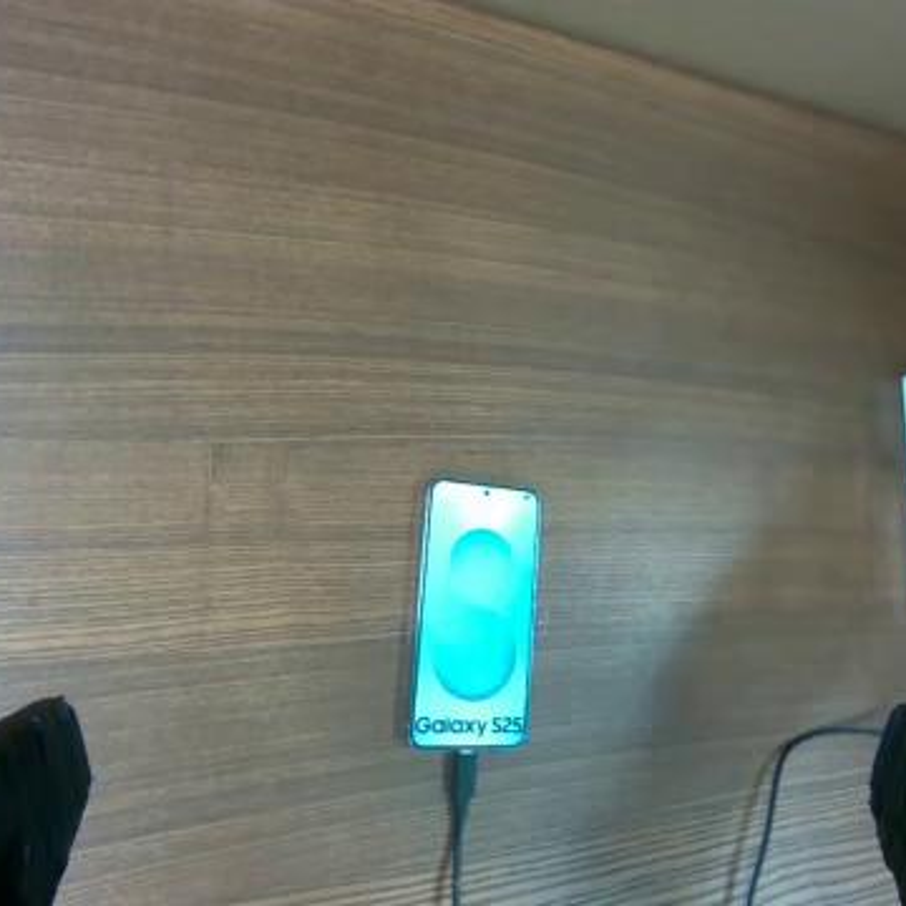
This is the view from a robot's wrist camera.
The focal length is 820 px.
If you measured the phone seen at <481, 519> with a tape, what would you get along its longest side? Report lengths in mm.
143
